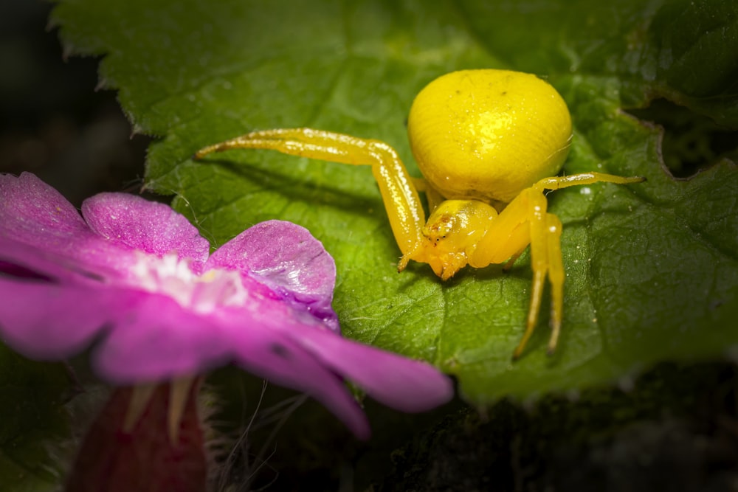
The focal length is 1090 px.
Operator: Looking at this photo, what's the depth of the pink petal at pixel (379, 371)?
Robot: 4.2cm
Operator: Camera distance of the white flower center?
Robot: 4.5cm
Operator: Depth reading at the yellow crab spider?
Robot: 5.4cm
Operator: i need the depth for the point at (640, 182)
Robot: 5.4cm
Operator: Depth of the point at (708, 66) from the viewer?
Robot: 5.4cm
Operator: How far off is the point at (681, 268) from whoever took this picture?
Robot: 4.7cm
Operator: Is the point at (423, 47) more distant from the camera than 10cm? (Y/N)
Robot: N
